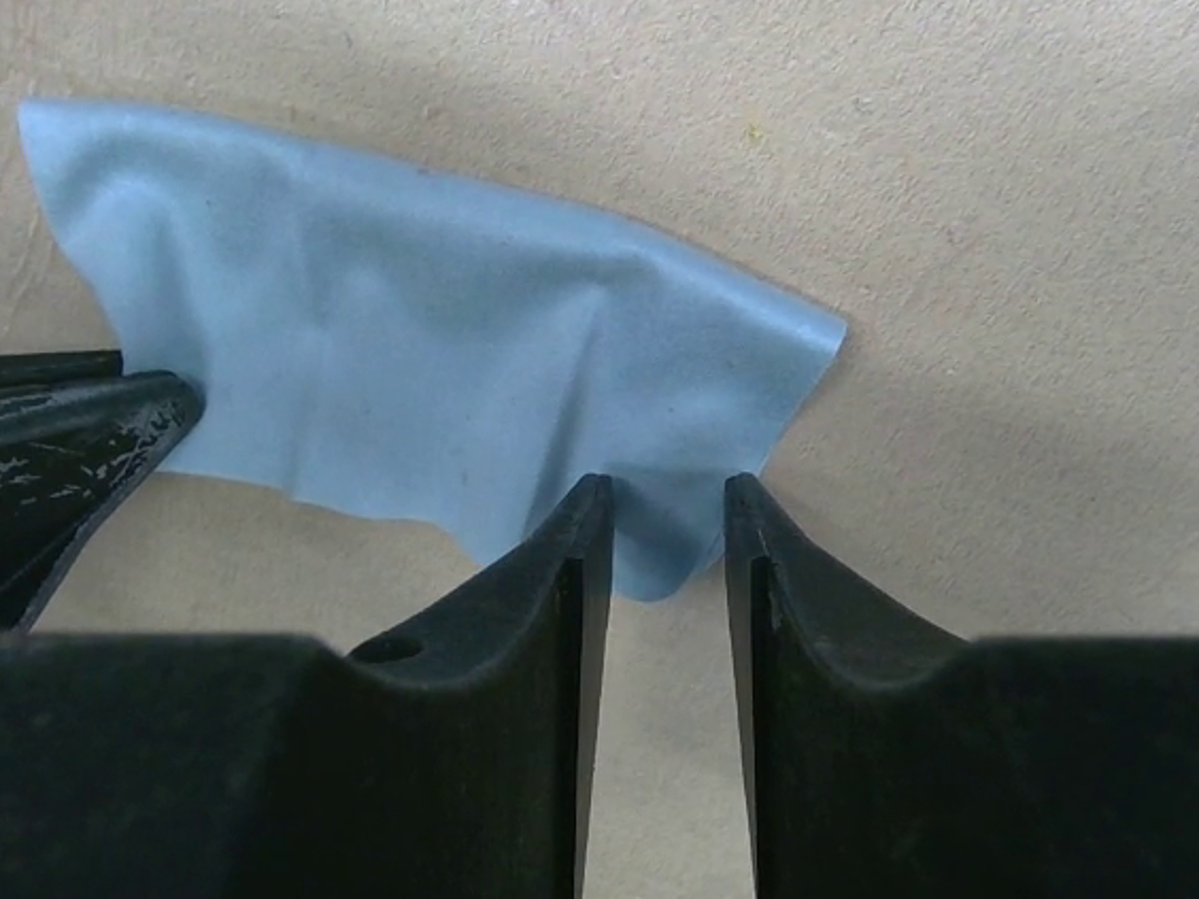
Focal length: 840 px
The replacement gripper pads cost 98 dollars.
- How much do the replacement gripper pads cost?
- 98 dollars
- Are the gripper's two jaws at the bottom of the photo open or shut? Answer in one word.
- Open
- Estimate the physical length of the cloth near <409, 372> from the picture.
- roughly 0.126 meters
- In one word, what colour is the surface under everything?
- Beige
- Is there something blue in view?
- Yes, there is a blue piece of material in view.
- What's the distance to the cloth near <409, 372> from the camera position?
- roughly 0.151 meters
